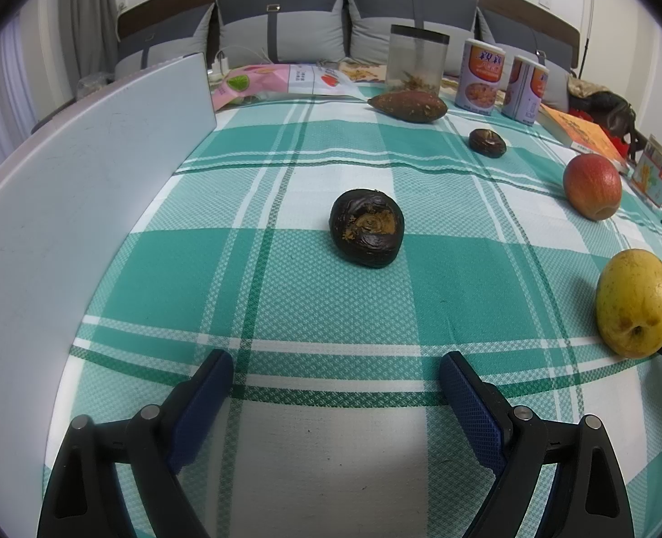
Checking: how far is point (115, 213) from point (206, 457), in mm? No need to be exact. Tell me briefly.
Around 168 millimetres, point to point.

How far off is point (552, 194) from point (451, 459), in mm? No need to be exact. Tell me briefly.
Best guess: 256 millimetres.

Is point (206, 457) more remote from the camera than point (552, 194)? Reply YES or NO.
NO

